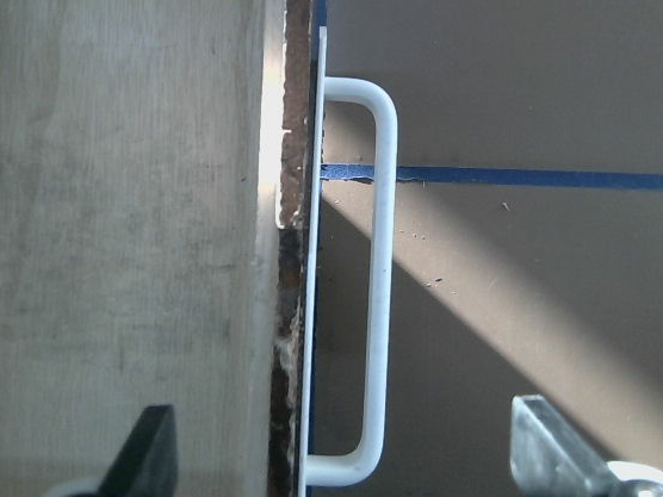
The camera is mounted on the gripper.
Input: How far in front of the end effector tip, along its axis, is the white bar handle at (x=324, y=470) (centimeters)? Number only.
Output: 5.6
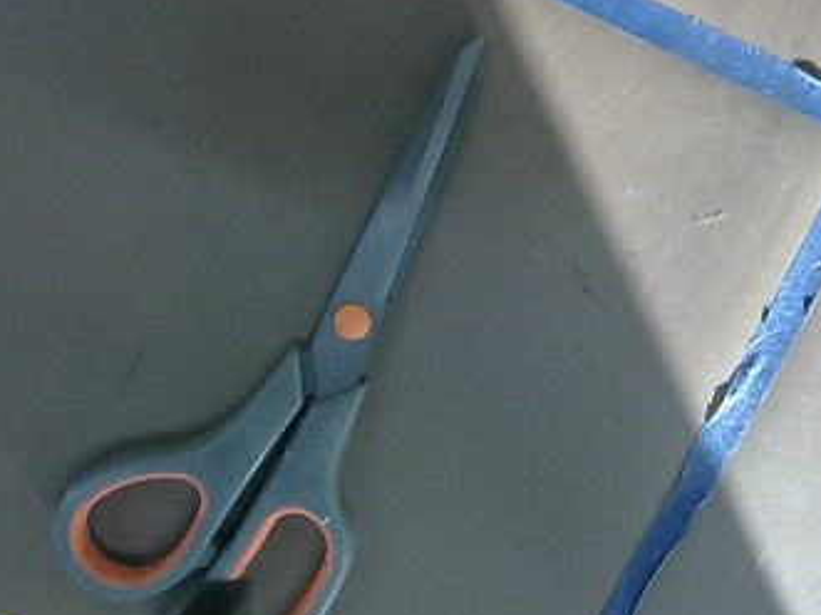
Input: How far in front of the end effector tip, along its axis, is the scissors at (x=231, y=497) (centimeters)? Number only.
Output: 15.5
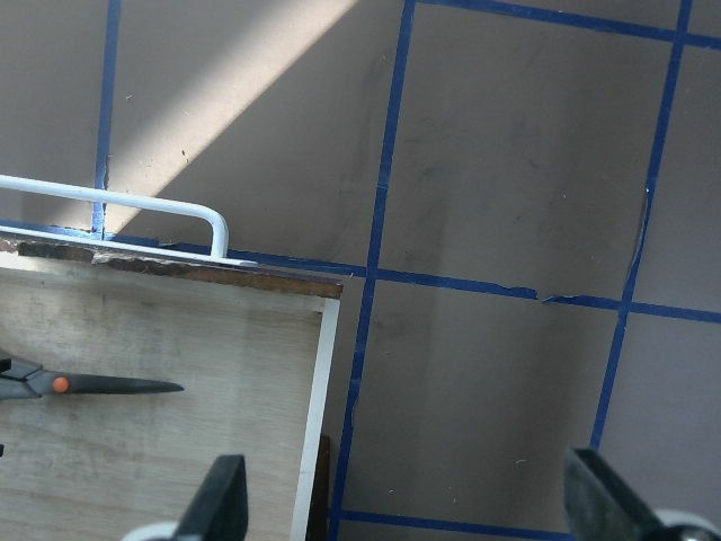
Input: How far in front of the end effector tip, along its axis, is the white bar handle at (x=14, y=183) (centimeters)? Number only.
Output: 15.8
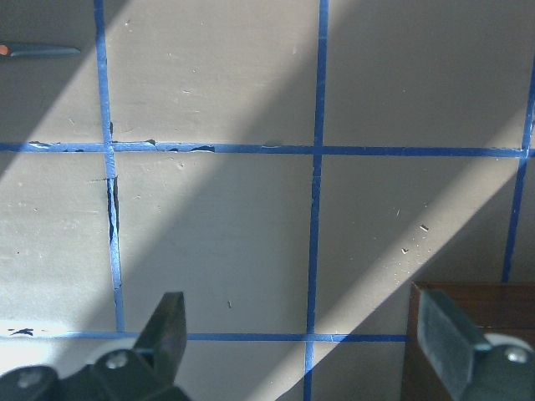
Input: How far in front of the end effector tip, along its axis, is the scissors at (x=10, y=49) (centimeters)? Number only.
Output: 28.8
